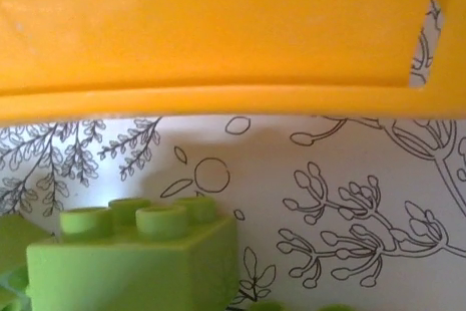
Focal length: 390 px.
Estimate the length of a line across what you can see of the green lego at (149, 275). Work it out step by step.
True size ≈ 4.2 cm
Opposite edges: (29, 279), (237, 273)
Size in the image = √((237 − 29)² + (279 − 273)²) = 208 px
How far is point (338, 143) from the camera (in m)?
0.09
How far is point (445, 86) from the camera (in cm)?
5.5
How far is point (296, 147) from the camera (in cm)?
9.3
